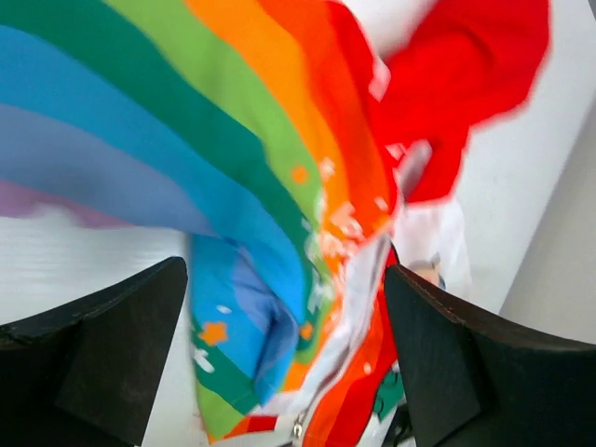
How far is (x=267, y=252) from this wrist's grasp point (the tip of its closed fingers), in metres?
0.13

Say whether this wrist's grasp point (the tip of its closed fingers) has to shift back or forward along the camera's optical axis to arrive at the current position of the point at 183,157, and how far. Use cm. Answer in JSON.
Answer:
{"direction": "forward", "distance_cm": 8.9}

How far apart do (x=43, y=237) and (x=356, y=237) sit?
0.831 ft

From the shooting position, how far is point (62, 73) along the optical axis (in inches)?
7.40

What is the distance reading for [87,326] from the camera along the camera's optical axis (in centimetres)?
8.2

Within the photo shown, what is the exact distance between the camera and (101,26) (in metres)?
0.19

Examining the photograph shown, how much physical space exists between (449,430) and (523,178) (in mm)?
669

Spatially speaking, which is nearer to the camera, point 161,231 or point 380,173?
point 161,231

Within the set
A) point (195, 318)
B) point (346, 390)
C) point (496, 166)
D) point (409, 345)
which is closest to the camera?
point (409, 345)

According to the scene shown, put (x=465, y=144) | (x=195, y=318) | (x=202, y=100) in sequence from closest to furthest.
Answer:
(x=202, y=100) < (x=195, y=318) < (x=465, y=144)

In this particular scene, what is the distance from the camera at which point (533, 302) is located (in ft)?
2.70

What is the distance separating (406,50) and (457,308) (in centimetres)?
29.5

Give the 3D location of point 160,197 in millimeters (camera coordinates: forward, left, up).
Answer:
(241, 91, 19)

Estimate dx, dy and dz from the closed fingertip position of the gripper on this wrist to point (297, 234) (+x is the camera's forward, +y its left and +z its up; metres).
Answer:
(0.150, -0.006, 0.011)

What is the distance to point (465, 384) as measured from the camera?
3.03 inches

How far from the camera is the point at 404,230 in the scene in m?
0.45

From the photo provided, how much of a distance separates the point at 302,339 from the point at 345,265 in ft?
0.30

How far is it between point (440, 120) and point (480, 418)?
0.34 meters

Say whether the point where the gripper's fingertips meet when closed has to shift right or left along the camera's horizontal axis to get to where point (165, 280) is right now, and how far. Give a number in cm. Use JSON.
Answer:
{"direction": "left", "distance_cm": 4.1}

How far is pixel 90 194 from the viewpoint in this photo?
219 millimetres

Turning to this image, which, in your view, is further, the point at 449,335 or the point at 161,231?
the point at 161,231

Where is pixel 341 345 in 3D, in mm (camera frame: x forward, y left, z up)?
(452, -54, -146)

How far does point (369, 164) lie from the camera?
31.5 centimetres

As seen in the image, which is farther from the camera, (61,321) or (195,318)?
(195,318)

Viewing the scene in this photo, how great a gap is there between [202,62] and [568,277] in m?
0.87

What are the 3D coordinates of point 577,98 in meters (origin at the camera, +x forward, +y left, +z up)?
(0.661, -0.511, 0.235)

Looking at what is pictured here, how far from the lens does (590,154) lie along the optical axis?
77.1 cm
